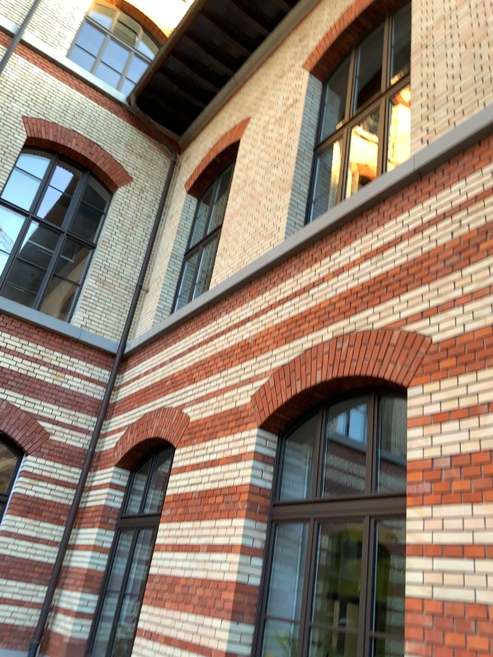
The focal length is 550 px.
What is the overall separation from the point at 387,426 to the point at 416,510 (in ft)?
3.10

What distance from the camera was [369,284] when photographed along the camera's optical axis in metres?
4.54

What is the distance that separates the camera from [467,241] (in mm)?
3777

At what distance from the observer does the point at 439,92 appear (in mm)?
4570

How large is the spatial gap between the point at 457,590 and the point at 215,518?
2509 millimetres

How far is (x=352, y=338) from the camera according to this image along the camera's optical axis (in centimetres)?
445

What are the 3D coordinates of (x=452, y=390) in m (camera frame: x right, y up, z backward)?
(1.29, -0.43, -3.42)

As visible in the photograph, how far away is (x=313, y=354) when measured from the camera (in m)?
4.80

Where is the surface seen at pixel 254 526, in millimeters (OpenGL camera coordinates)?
(73, -1734, -4625)

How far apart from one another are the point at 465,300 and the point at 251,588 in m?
2.82

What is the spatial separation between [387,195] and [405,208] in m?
0.34

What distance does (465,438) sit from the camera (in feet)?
10.5

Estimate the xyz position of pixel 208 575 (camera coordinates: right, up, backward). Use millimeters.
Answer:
(-322, -2173, -4680)

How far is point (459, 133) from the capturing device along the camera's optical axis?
4199 mm

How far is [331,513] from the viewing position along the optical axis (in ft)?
13.6

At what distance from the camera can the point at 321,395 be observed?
461cm
